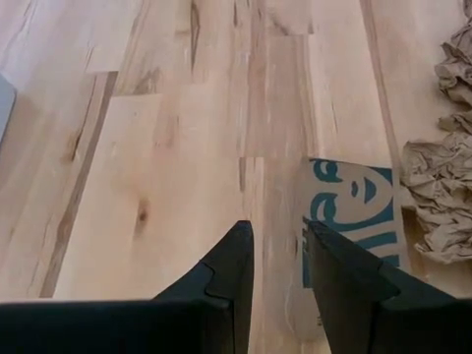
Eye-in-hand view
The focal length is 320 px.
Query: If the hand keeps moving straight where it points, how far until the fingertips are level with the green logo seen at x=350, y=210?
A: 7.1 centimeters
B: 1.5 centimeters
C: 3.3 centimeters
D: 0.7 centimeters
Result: A
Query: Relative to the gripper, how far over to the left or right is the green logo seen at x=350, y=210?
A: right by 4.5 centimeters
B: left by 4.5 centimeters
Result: A
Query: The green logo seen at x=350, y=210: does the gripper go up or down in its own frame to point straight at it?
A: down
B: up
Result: A
